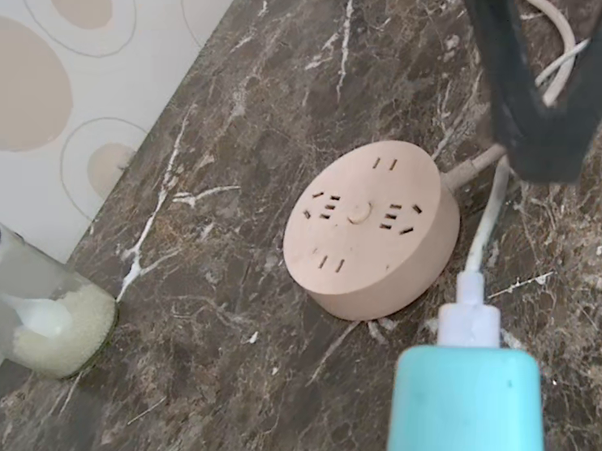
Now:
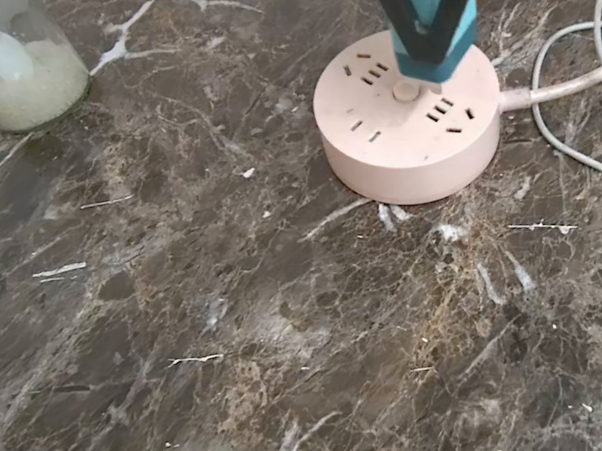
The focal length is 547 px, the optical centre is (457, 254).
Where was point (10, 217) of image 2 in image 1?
out of view
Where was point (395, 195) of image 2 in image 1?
[377, 309]
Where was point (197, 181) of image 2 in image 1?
[214, 362]
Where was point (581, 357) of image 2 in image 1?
[588, 405]
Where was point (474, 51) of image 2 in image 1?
[409, 148]
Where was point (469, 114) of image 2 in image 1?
[417, 209]
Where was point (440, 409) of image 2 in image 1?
out of view
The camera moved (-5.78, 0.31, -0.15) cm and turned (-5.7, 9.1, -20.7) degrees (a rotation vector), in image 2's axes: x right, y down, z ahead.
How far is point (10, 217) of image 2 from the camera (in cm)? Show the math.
Same point in image 1: out of view, so can't triangulate
Estimated depth ≈ 29.9 cm
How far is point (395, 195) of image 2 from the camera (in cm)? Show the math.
Same point in image 1: (377, 309)
Lens distortion: small
Corrected for the turn = (377, 309) rotated by (5.7, -9.1, 20.7) degrees = (282, 208)
Shift in x = 282 - 395 = -113 px
Pixels from centre = 282 - 457 = -175 px
Depth = (focal length × move right - pixels from centre × move ahead) / shift = (547 × (-5.78) - (-175) × (-0.15)) / (-113) = (-3161.66 - 26.25) / (-113) = -3187.91 / (-113) = 28.2 cm
